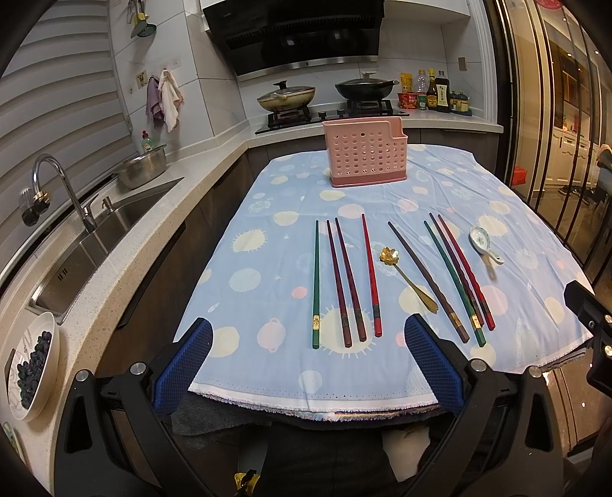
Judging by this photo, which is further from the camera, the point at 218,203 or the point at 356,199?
the point at 218,203

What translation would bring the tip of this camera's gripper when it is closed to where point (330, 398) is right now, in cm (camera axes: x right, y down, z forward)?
(2.2, 10.5, 5.5)

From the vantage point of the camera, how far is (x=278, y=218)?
45.0 cm

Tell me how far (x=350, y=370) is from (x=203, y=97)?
3.658 feet

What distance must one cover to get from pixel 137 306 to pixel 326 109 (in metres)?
1.49

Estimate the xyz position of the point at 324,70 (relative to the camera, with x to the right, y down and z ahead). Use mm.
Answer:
(114, -1125, 1176)

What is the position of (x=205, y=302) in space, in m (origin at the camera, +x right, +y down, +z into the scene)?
(-0.143, 0.078, 0.308)

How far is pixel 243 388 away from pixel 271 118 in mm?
1221

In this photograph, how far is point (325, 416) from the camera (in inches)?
6.87

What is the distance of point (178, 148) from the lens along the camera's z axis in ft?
3.13

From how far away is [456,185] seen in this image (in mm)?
456

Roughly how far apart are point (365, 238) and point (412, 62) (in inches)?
60.78

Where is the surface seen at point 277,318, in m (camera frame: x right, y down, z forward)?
(-0.035, 0.083, 0.270)

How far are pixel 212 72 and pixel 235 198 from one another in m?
0.74

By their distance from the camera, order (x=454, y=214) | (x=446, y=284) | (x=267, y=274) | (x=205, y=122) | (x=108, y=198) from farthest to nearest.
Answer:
(x=205, y=122), (x=108, y=198), (x=454, y=214), (x=267, y=274), (x=446, y=284)

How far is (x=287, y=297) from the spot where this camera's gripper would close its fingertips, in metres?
0.17

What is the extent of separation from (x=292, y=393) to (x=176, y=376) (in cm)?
16.0

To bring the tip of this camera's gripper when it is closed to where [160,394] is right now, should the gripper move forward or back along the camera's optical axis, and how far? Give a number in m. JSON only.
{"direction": "back", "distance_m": 0.075}

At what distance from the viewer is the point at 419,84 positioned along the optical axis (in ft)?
3.74

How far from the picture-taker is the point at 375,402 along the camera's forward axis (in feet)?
0.57

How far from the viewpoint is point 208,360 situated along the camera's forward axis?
234 millimetres

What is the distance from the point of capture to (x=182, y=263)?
48.5 cm

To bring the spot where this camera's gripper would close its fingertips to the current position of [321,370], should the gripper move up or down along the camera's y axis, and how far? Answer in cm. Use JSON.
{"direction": "down", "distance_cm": 8.6}

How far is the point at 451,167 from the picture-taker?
0.54m

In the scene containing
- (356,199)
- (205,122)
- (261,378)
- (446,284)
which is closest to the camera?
(261,378)

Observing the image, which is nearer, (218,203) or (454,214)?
(454,214)

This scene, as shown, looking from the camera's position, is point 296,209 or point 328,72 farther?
point 328,72
